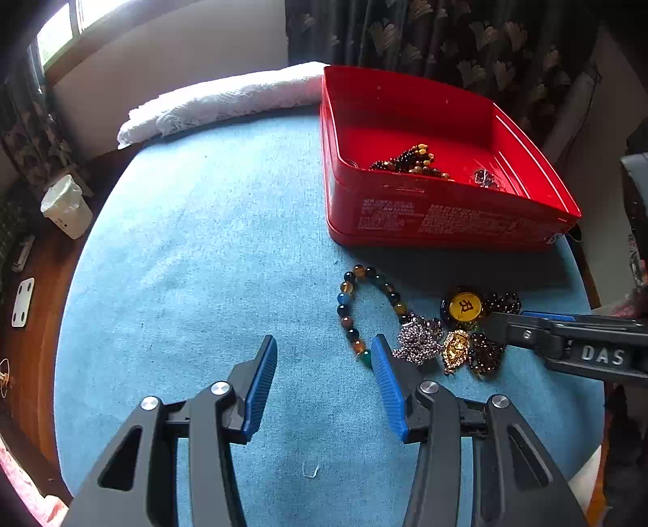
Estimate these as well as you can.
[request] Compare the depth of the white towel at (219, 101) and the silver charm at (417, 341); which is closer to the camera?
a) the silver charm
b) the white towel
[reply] a
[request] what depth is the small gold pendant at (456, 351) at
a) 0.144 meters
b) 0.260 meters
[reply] a
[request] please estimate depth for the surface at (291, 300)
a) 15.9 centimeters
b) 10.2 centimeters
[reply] a
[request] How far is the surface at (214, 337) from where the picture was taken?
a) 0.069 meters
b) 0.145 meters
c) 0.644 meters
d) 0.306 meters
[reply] b
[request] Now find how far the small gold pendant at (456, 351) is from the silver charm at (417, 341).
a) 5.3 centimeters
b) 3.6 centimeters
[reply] b
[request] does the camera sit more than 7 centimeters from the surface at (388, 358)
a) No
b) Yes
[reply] b
